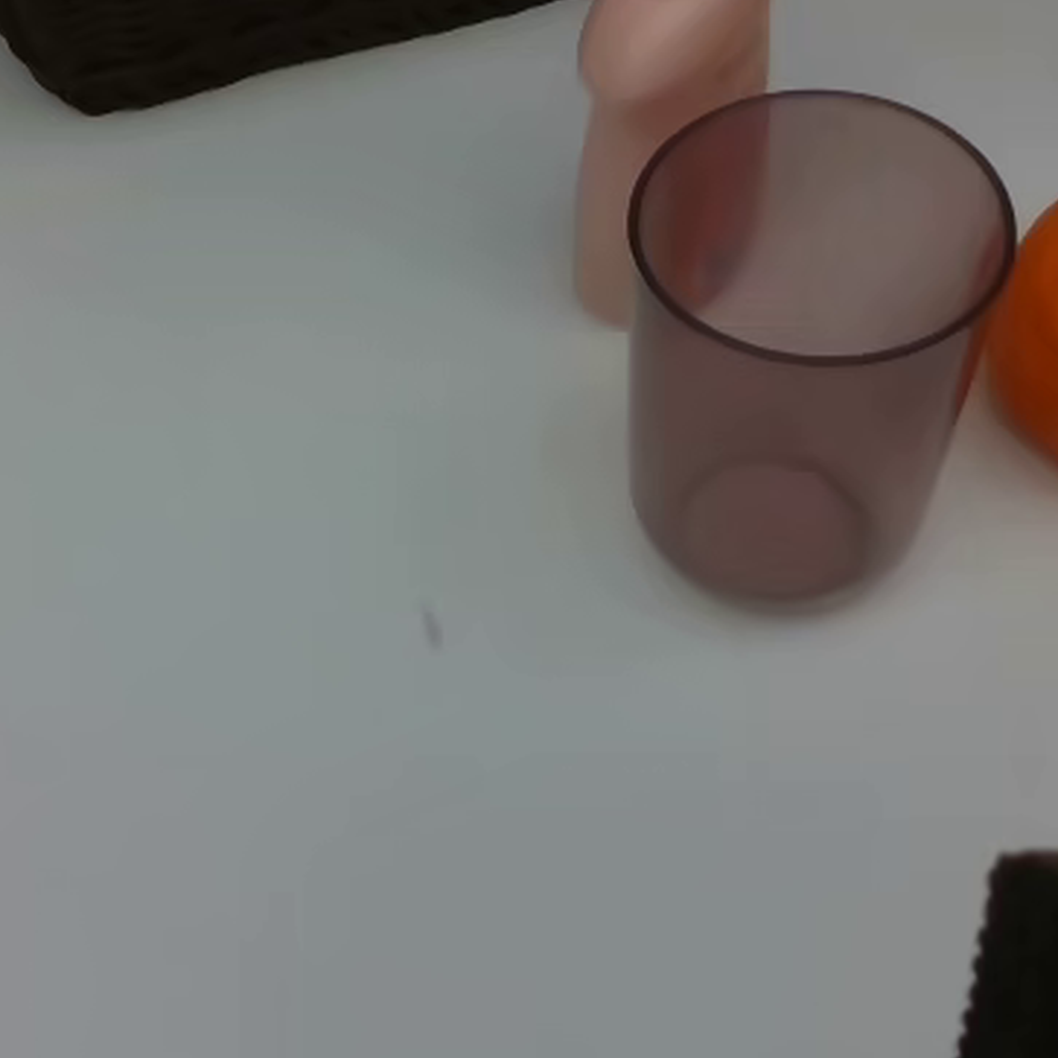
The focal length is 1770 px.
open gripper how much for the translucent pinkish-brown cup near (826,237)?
0.065 meters
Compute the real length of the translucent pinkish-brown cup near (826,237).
0.107 meters
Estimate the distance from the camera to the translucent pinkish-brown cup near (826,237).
0.377 meters
